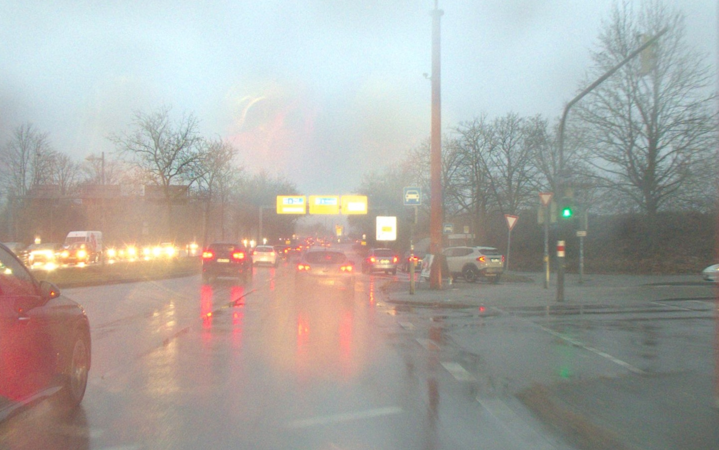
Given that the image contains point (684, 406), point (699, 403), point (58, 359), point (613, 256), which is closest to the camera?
point (699, 403)

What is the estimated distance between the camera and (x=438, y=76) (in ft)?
102

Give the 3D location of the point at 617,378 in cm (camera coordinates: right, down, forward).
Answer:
(300, 169, 941)

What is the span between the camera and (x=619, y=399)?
8.14 meters

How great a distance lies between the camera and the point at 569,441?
7026 mm

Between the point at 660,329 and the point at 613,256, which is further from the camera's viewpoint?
the point at 613,256

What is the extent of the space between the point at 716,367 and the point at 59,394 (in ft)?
17.9

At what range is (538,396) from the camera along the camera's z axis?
8.40 meters

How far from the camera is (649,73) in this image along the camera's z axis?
18534 mm

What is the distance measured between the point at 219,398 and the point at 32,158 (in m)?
20.2

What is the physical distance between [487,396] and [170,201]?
2091 inches

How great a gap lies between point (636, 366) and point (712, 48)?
438 centimetres

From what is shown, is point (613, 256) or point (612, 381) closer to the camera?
point (612, 381)

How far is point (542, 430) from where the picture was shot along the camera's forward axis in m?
7.29

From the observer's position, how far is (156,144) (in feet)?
192

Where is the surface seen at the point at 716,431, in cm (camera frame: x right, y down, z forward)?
(288, 158, 655)

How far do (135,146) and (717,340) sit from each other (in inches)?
2212

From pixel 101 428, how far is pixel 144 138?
53.9 meters

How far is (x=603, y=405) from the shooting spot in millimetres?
7821

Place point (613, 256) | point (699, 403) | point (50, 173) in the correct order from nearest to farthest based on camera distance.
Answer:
point (699, 403), point (50, 173), point (613, 256)

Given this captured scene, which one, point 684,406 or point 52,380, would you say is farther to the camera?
point 684,406

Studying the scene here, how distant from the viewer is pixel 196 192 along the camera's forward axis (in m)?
69.6

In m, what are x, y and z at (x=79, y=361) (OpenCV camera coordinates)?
(-2.51, 1.17, 7.12)
